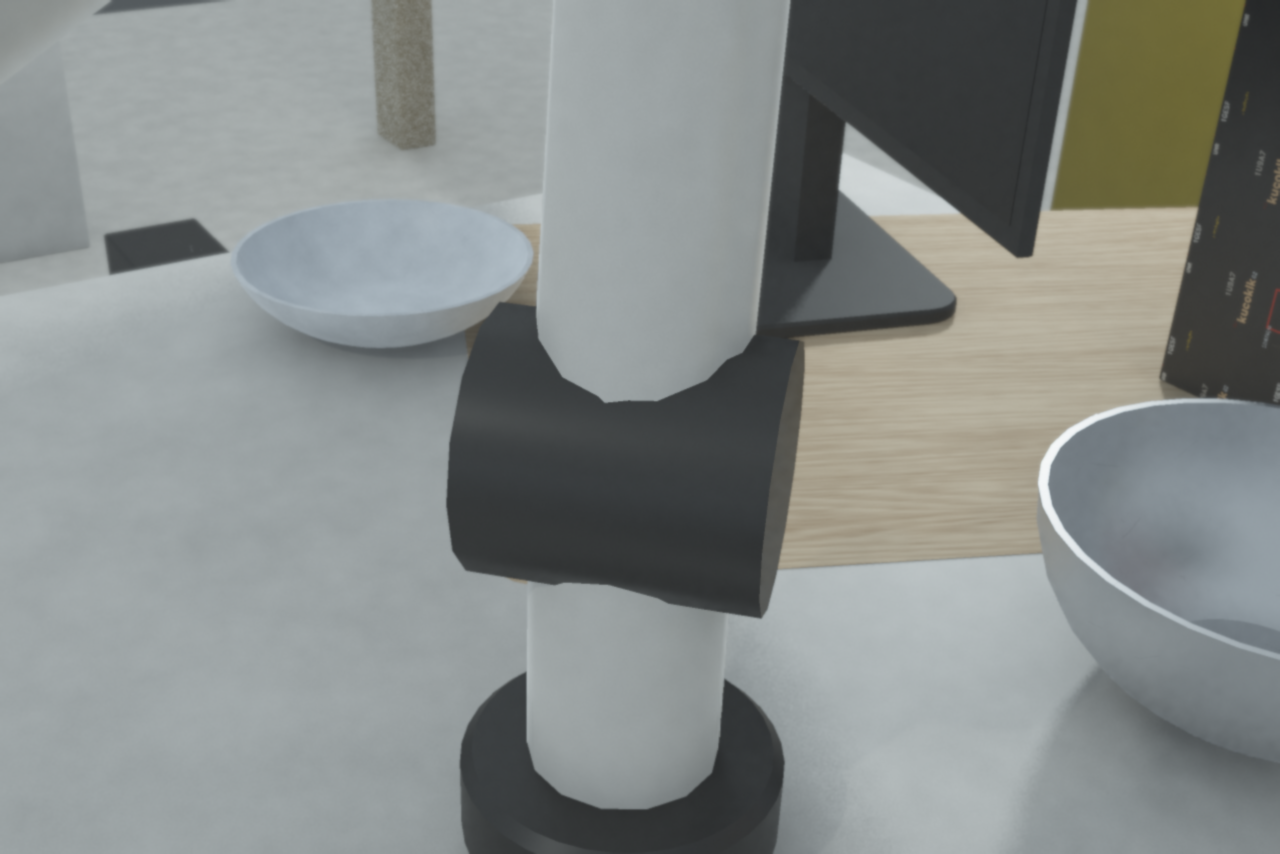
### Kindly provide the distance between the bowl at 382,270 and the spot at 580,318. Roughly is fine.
Approximately 514 mm

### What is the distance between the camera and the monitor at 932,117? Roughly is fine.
Approximately 712 mm

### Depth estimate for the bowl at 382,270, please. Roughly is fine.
Approximately 901 mm

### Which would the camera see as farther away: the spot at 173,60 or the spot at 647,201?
The spot at 173,60

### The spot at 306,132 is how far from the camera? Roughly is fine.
Approximately 3941 mm

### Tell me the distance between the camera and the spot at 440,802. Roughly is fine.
Approximately 526 mm

